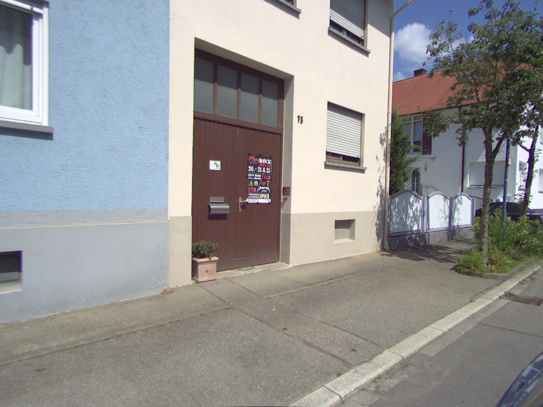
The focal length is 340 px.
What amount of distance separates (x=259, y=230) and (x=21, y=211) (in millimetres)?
3694

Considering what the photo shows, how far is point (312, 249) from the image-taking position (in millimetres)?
6881

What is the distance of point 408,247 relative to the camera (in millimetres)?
9443

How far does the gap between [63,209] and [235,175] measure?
8.88 ft

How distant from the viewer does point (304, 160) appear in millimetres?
6666

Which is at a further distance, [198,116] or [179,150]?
[198,116]

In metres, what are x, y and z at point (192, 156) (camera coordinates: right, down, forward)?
(-1.23, -0.70, 5.22)

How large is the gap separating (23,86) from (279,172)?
4.11 meters

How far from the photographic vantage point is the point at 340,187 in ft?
24.5

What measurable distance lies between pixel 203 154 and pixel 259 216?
62.7 inches

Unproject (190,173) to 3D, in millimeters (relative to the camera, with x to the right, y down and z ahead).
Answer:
(-1252, -453, 5187)

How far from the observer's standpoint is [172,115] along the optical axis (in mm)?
4677

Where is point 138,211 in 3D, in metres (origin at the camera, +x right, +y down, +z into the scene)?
(-1.74, 0.10, 4.38)

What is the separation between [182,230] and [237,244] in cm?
131

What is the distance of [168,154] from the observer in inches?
185

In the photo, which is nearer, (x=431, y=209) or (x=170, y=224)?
(x=170, y=224)

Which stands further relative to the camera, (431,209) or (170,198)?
(431,209)

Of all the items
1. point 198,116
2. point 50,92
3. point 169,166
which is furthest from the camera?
point 198,116

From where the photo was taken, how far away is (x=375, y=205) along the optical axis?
8.53 metres

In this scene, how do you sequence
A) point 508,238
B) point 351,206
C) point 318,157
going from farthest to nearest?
point 508,238
point 351,206
point 318,157

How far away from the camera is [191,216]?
16.7ft

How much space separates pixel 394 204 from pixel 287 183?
412 centimetres

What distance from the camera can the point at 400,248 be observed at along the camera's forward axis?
30.1ft
